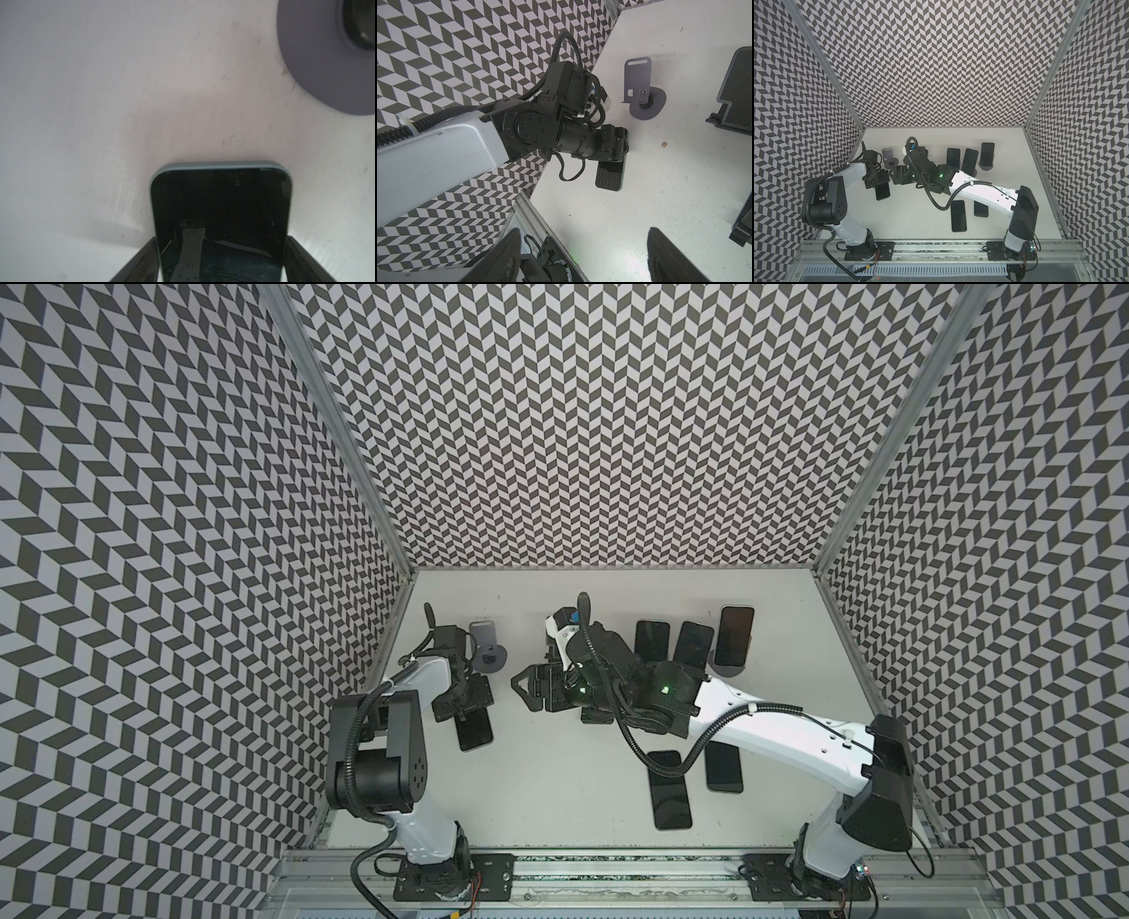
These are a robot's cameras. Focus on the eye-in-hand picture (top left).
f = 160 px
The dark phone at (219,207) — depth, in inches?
Looks like 3.0 in.
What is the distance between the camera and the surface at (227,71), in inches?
Around 2.9 in.
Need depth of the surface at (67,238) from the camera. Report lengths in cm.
Its depth is about 10.4 cm.
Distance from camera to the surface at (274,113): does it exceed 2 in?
Yes.
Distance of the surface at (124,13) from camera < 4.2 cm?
No.
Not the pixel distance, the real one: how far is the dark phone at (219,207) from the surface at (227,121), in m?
Close to 0.041 m.
